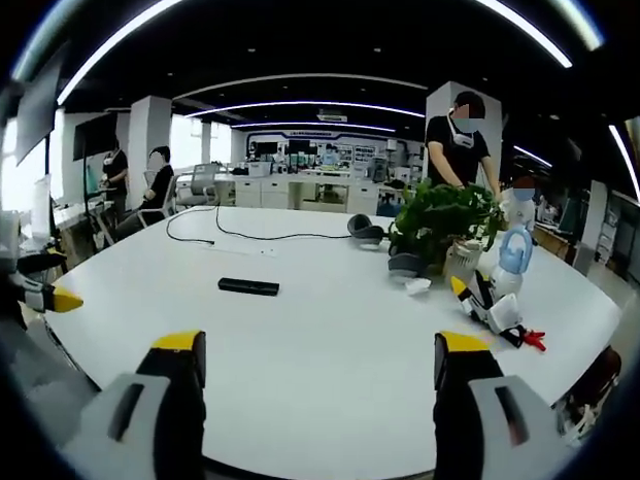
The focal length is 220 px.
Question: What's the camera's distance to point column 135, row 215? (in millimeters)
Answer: Roughly 1676 millimeters from the viewpoint.

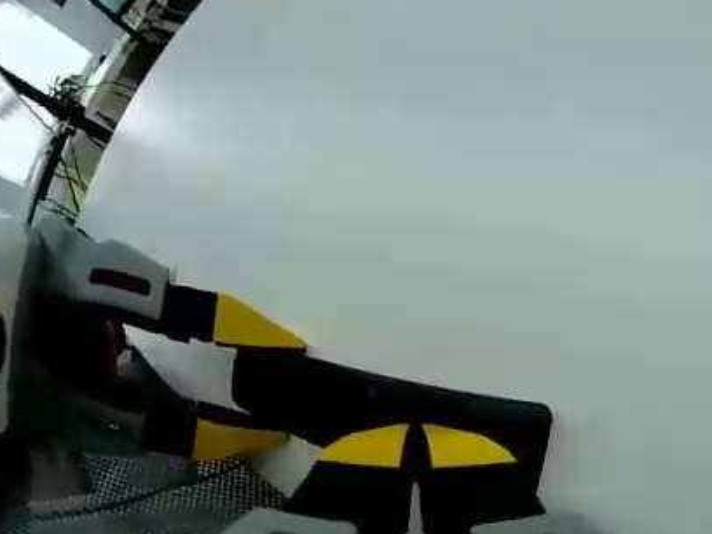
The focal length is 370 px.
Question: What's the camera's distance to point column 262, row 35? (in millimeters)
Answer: Roughly 325 millimeters from the viewpoint.

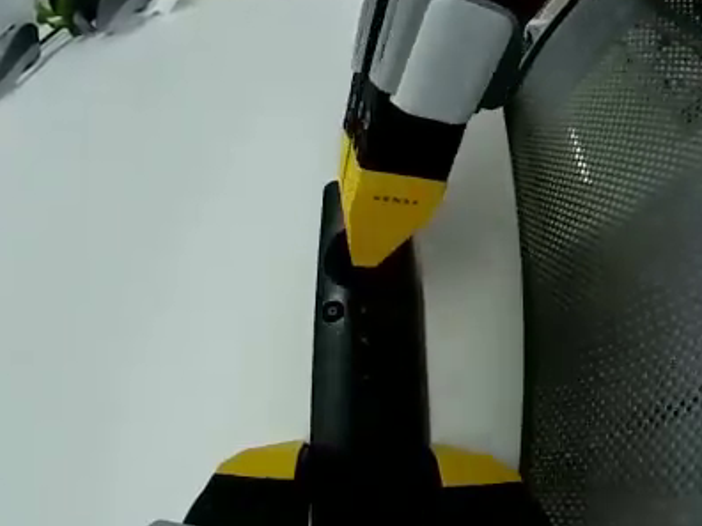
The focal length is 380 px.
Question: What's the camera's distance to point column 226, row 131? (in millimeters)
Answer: Roughly 218 millimeters from the viewpoint.

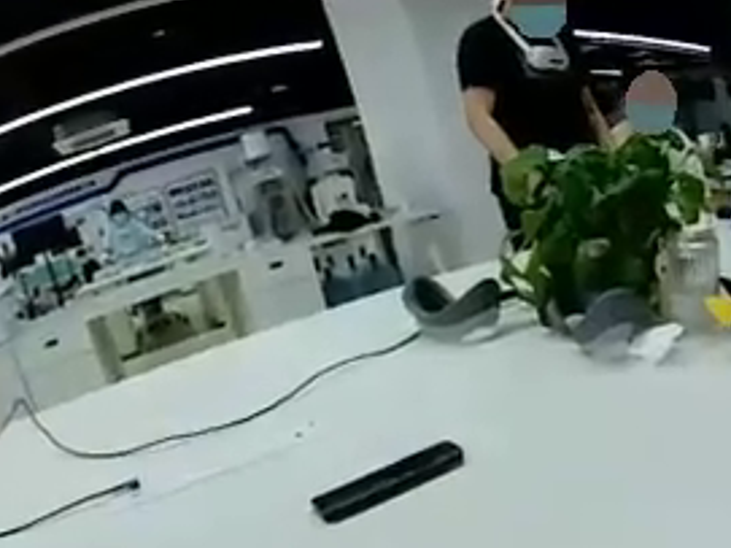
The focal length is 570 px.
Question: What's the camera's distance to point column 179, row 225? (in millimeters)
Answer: Roughly 4788 millimeters from the viewpoint.

